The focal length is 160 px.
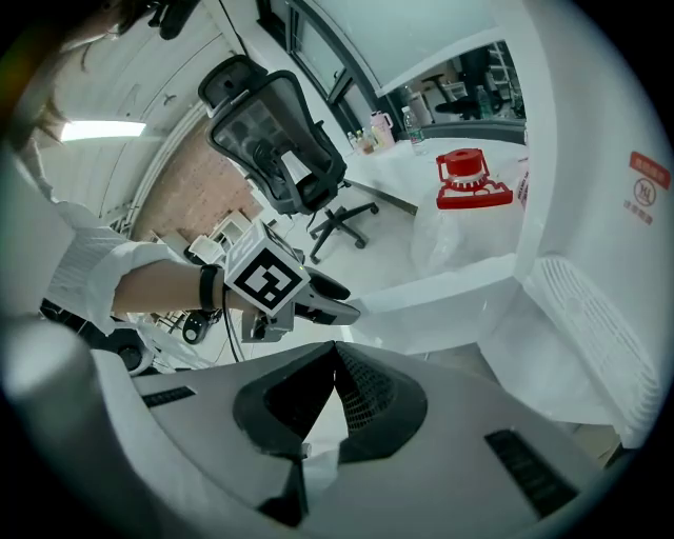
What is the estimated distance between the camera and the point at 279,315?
0.558 ft

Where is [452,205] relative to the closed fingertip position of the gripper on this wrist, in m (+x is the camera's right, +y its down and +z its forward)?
(0.167, -0.135, 0.077)

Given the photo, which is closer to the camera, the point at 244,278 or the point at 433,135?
the point at 244,278

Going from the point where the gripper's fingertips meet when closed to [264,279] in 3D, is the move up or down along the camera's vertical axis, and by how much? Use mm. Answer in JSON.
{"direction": "up", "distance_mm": 39}

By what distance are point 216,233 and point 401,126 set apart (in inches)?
125.72

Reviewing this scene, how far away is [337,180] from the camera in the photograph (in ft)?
2.791

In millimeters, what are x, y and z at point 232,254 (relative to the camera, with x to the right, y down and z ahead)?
(-114, -12, 155)

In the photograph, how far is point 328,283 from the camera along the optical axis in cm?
27.3

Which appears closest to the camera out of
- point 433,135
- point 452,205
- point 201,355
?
point 452,205

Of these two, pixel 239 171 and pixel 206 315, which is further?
pixel 239 171

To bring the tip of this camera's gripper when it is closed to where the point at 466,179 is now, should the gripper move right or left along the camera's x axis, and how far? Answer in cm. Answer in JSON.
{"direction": "right", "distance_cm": 21.8}

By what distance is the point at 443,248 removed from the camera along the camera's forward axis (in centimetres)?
24.3

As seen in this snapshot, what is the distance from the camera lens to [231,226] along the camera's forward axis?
2587mm

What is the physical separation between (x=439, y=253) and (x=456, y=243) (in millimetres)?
34

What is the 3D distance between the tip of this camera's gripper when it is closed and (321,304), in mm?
94

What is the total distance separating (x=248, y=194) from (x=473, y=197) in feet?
11.684

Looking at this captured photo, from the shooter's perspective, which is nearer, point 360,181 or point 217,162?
point 360,181

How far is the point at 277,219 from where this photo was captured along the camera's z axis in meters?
3.166

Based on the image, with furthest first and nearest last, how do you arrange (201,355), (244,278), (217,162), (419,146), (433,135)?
1. (217,162)
2. (201,355)
3. (433,135)
4. (419,146)
5. (244,278)

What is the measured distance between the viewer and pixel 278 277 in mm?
149

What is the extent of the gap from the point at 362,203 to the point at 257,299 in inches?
58.53

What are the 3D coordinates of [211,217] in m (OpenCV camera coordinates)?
(-2.694, -1.025, 2.815)

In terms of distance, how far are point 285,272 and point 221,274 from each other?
0.087m

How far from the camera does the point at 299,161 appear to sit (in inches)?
27.70

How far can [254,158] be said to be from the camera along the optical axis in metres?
0.693

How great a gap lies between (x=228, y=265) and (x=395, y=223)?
1054mm

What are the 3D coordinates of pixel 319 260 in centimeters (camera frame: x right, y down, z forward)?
(-13.4, -3.6, 124.4)
